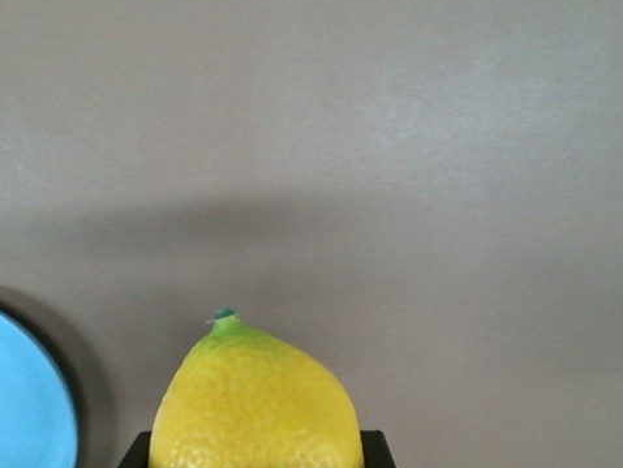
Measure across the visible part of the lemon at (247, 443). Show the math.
Actual span ≈ 5.3 cm
Edge pixels: (151, 443), (360, 443)
Span in pixels = 360 - 151 = 209 px
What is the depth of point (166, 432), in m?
0.124
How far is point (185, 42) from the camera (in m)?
0.317
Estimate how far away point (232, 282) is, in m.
0.344
